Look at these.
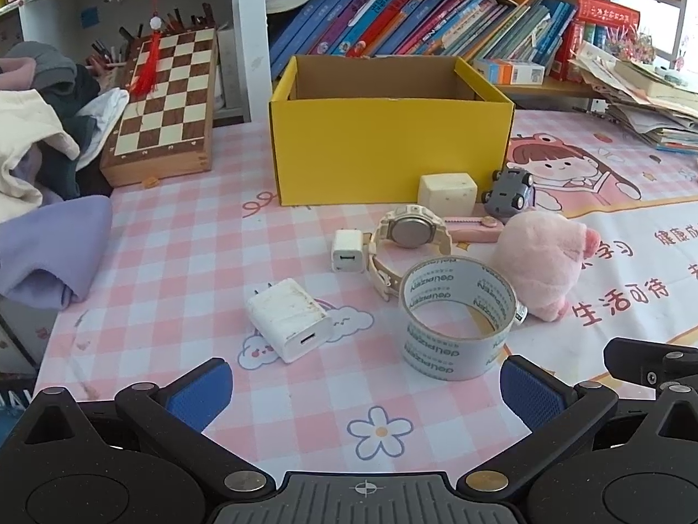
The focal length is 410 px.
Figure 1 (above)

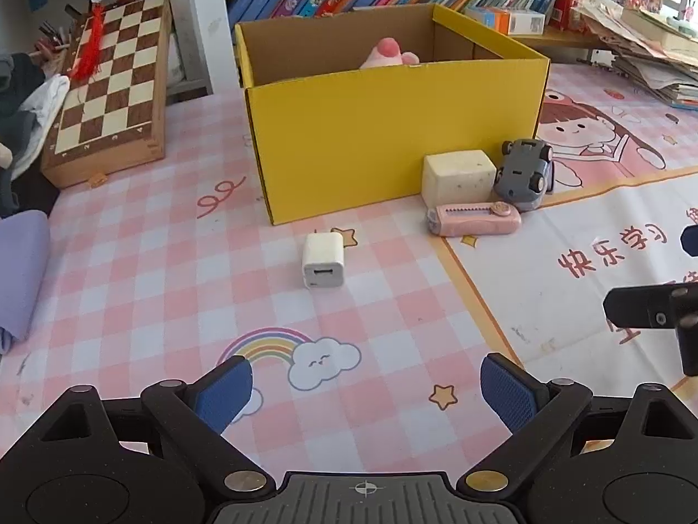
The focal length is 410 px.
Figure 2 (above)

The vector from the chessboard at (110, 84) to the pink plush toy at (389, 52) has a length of 0.321m.
